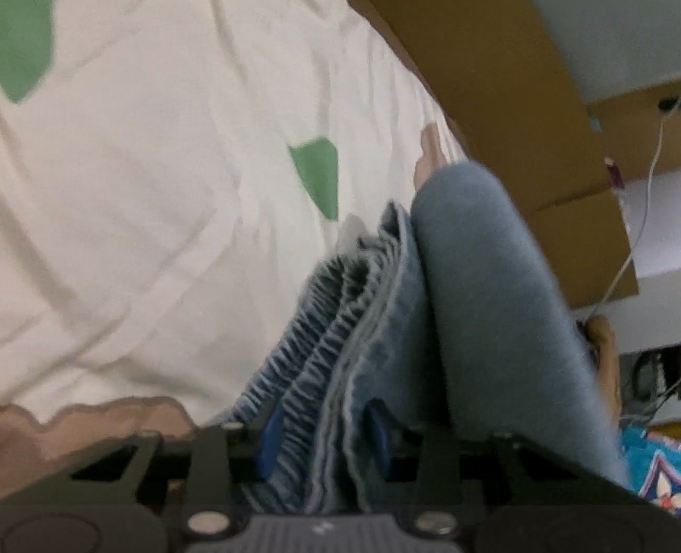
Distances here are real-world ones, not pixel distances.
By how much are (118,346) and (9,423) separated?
0.051 meters

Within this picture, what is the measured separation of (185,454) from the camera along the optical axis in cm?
8.0

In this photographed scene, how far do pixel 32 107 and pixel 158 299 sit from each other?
9.6 cm

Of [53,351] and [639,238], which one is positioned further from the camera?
[639,238]

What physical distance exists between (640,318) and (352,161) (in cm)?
74.4

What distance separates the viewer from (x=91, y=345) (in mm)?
112

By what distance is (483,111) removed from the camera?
556mm

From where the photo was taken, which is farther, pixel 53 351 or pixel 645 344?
pixel 645 344

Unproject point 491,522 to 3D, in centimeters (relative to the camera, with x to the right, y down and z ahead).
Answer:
(2.7, 4.1, 5.3)

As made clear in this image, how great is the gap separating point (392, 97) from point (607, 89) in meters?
0.466

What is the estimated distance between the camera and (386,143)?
0.311 meters

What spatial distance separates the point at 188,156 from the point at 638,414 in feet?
4.129

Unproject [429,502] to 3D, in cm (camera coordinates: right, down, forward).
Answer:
(1.7, 4.2, 6.3)

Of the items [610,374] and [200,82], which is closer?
[200,82]

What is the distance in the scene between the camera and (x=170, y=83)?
0.160 m

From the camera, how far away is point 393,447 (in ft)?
0.313

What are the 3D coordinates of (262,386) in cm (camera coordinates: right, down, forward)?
(-3.5, 5.0, 17.0)

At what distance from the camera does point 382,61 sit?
0.354 meters

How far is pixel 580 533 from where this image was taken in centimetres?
4.5

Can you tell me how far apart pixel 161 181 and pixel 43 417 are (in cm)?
10.4

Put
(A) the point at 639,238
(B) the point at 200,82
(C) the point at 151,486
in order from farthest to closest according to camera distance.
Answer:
(A) the point at 639,238, (B) the point at 200,82, (C) the point at 151,486

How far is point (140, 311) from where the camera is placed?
0.426 feet

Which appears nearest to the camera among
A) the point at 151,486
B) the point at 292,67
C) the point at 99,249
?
the point at 151,486
